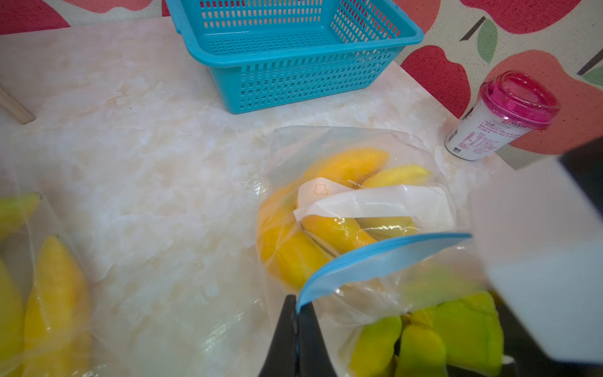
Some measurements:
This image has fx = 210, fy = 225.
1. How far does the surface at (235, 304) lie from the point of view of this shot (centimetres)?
21.0
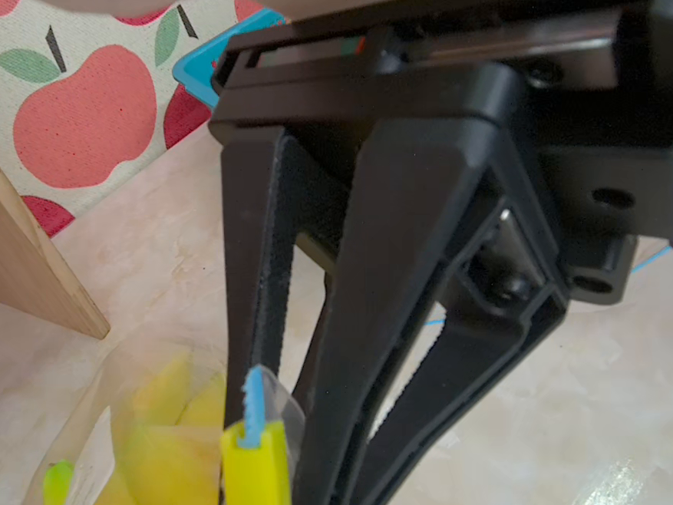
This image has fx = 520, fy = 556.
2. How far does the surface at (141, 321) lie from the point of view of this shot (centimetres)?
45.2
